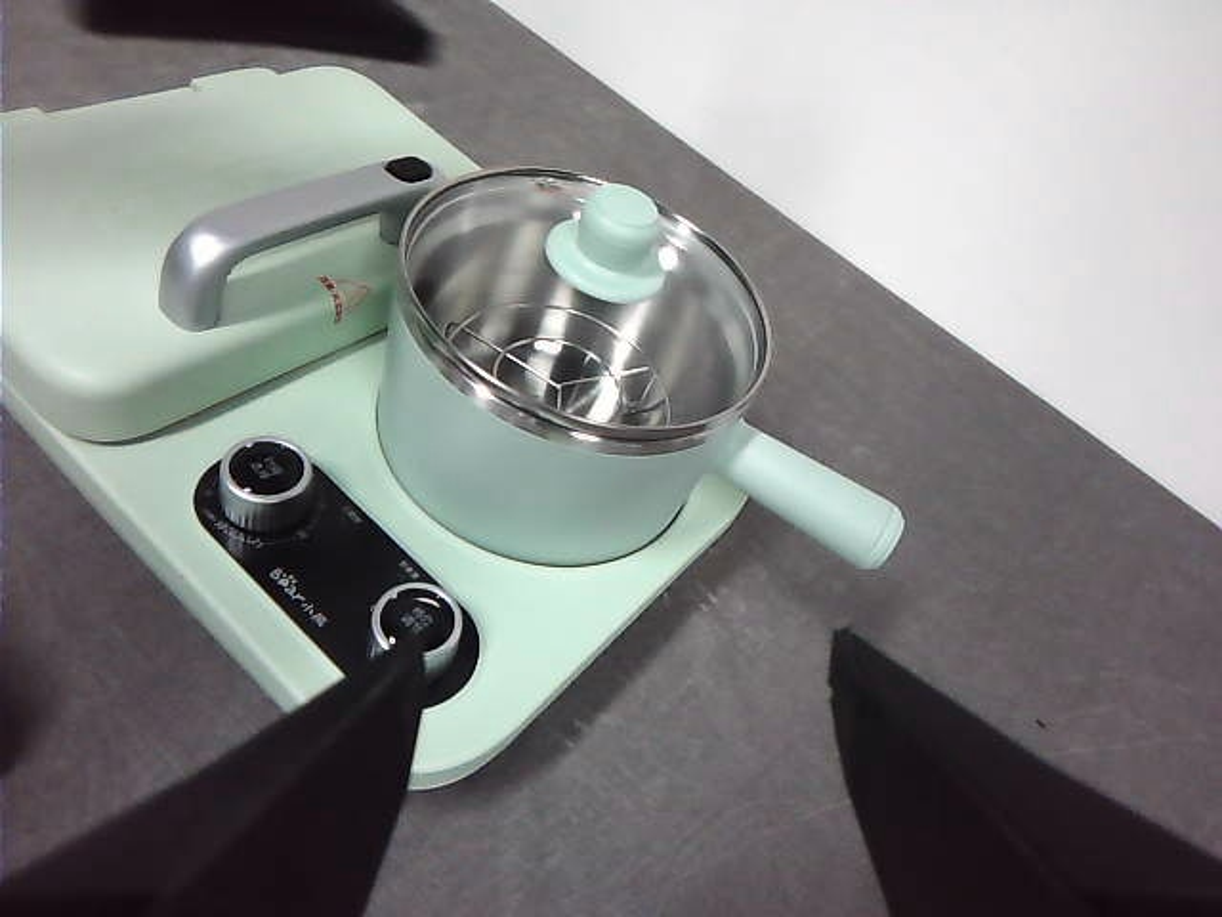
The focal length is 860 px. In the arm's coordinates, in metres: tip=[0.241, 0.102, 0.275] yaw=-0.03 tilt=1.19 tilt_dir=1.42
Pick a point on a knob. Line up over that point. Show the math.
Knob: pixel (264, 472)
Where the gripper would land: below the picture
Gap right in the picture ≈ -0.096 m
Gap up in the picture ≈ 0.167 m
Picture right, in the arm's axes = (cos(yaw), sin(yaw)) = (cos(-0.03), sin(-0.03)) = (1.000, -0.030)
Picture up, in the arm's axes = (-sin(yaw), cos(yaw)) = (0.030, 1.000)
Move = gap right * picture right + gap up * picture up = -0.096 * (1.000, -0.030) + 0.167 * (0.030, 1.000) = (-0.091, 0.170) m
New position = tip + move = (0.241, 0.102) + (-0.091, 0.170) = (0.150, 0.272) m
Length of the move = sqrt((-0.091)^2 + 0.170^2) = 0.193 m
Lined up before the move (within 0.02 m)? 0.193 >= 0.02, so no
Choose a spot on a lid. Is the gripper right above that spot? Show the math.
Lid: pixel (617, 300)
Where the gripper would land: below the picture
Gap right in the picture ≈ 0.019 m
Gap up in the picture ≈ 0.210 m
Picture right, in the arm's axes = (cos(yaw), sin(yaw)) = (cos(-0.03), sin(-0.03)) = (1.000, -0.030)
Picture up, in the arm's axes = (-sin(yaw), cos(yaw)) = (0.030, 1.000)
Move = gap right * picture right + gap up * picture up = 0.019 * (1.000, -0.030) + 0.210 * (0.030, 1.000) = (0.025, 0.209) m
New position = tip + move = (0.241, 0.102) + (0.025, 0.209) = (0.266, 0.311) m
Length of the move = sqrt(0.025^2 + 0.209^2) = 0.210 m
Lined up (within 0.02 m)? 0.210 >= 0.02, so no
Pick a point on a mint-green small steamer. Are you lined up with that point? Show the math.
Mint-green small steamer: pixel (579, 342)
Where the gripper would land: below the picture
Gap right in the picture ≈ 0.018 m
Gap up in the picture ≈ 0.261 m
Picture right, in the arm's axes = (cos(yaw), sin(yaw)) = (cos(-0.03), sin(-0.03)) = (1.000, -0.030)
Picture up, in the arm's axes = (-sin(yaw), cos(yaw)) = (0.030, 1.000)
Move = gap right * picture right + gap up * picture up = 0.018 * (1.000, -0.030) + 0.261 * (0.030, 1.000) = (0.026, 0.260) m
New position = tip + move = (0.241, 0.102) + (0.026, 0.260) = (0.267, 0.362) m
Length of the move = sqrt(0.026^2 + 0.260^2) = 0.261 m
Lined up (within 0.02 m)? 0.261 >= 0.02, so no
